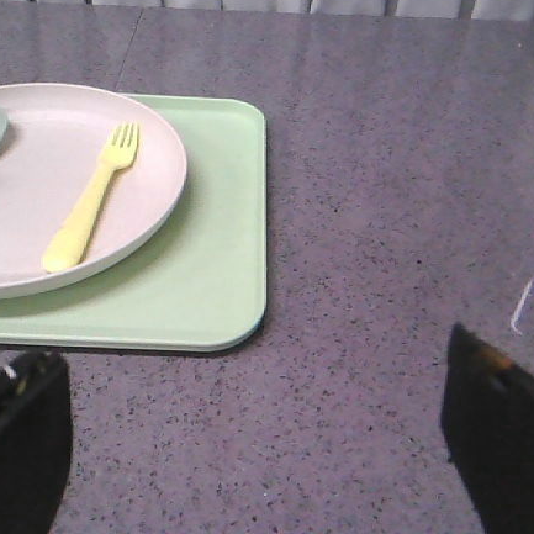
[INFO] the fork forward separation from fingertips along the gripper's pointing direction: 251 millimetres
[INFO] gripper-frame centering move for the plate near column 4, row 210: Left 164 millimetres / down 65 millimetres
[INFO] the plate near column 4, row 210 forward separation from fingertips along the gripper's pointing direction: 290 millimetres
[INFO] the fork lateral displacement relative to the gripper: Left 113 millimetres
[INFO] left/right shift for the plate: Left 164 millimetres
